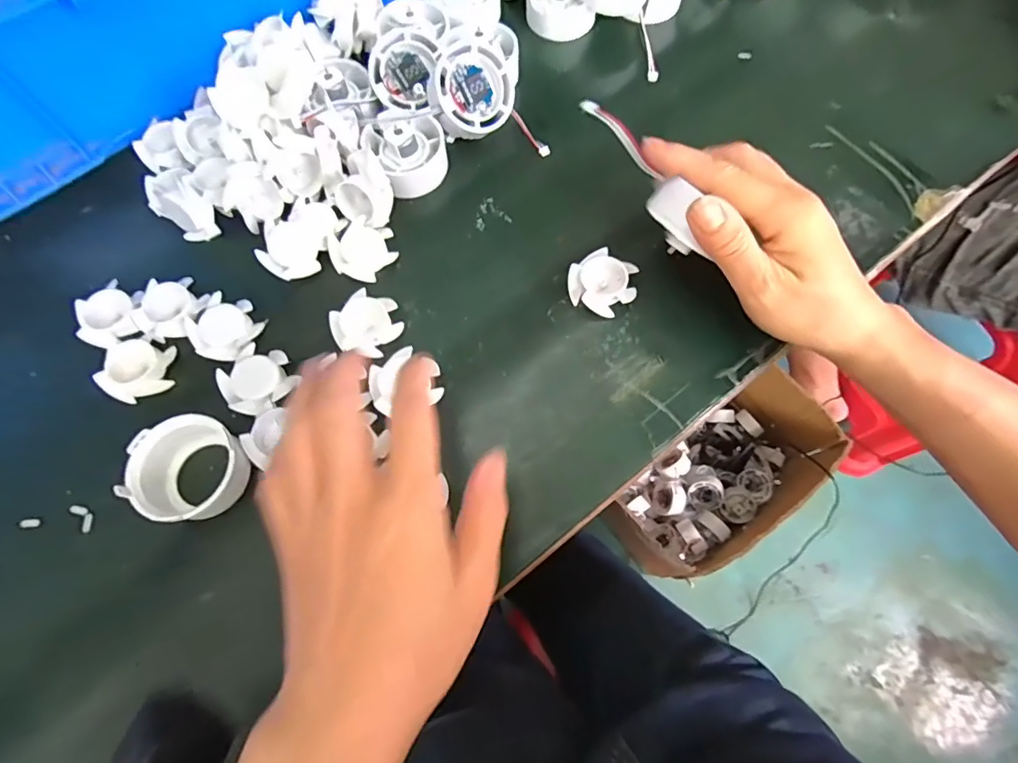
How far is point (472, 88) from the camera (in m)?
0.331
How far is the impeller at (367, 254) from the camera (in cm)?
32.5
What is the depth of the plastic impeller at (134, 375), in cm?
29.8
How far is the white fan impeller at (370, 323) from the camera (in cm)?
30.7
